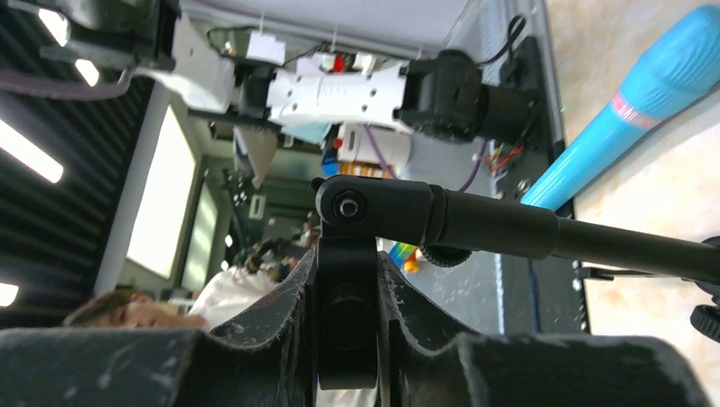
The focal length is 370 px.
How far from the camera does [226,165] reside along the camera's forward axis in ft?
15.14

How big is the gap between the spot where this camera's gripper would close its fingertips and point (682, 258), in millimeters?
141

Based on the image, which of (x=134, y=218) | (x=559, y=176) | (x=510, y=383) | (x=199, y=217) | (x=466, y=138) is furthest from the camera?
(x=199, y=217)

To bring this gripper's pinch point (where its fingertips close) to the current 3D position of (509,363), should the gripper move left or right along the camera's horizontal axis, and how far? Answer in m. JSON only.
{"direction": "right", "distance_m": 0.017}

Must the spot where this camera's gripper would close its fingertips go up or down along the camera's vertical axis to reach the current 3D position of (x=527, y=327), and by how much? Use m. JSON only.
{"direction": "down", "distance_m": 0.107}

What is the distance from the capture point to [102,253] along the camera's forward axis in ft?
10.51

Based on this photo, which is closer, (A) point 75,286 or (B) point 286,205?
(A) point 75,286

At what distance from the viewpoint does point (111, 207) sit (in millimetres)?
3347

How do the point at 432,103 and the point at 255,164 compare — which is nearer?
the point at 432,103

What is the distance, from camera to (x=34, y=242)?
2.55 meters

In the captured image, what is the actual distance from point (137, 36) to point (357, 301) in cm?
26.9

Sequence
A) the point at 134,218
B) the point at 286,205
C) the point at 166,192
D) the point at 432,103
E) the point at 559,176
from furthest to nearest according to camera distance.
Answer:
the point at 286,205, the point at 166,192, the point at 134,218, the point at 432,103, the point at 559,176

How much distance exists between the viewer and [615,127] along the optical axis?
268 millimetres

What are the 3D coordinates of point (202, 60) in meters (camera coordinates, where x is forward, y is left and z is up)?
(0.380, 0.164, 0.152)

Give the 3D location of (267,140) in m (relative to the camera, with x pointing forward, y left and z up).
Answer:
(0.870, 0.221, 0.156)

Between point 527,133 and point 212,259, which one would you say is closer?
point 527,133

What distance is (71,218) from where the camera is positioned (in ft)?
9.45

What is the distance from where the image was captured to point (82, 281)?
3015 mm

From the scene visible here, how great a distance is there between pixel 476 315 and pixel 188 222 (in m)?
4.46

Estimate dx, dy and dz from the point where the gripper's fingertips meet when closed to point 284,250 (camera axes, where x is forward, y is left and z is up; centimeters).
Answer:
(90.7, 21.5, -10.8)

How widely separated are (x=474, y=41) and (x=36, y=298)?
331.0 cm

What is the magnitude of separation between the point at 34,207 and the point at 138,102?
1580 mm

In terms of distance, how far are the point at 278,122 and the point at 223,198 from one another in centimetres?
445.6

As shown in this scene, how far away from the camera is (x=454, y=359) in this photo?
33mm

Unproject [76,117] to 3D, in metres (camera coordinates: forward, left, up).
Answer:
(2.905, 2.270, 0.710)

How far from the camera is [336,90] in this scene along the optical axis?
434 millimetres

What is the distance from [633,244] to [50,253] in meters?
3.51
